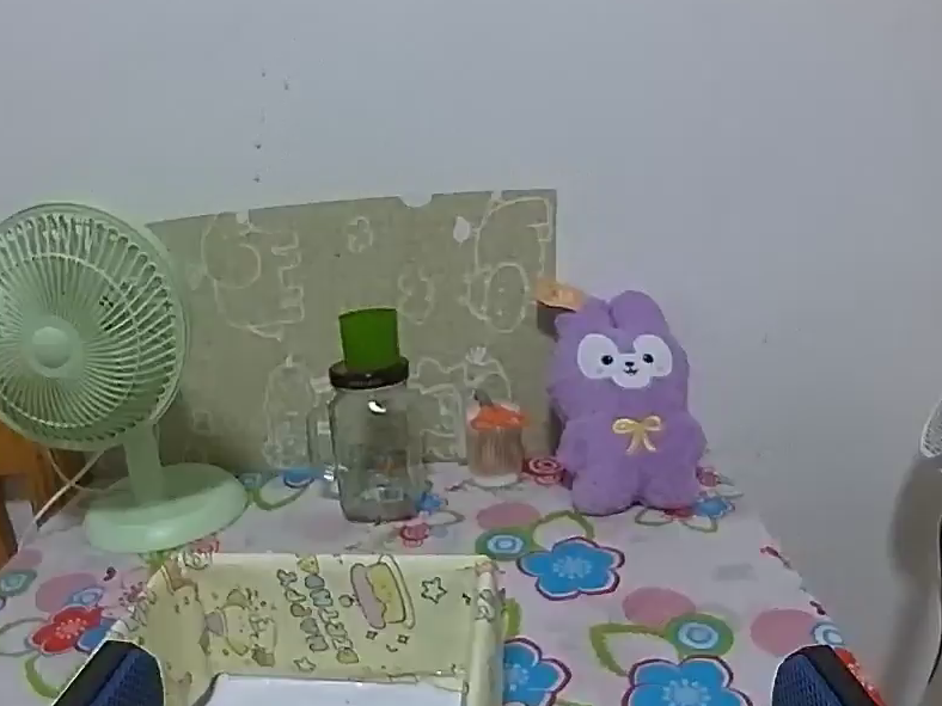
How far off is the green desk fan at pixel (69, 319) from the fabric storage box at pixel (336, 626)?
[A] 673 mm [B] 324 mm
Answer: B
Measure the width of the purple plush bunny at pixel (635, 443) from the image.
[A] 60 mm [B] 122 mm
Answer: B
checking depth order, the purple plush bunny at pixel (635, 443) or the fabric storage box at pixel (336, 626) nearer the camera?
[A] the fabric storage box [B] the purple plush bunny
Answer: A
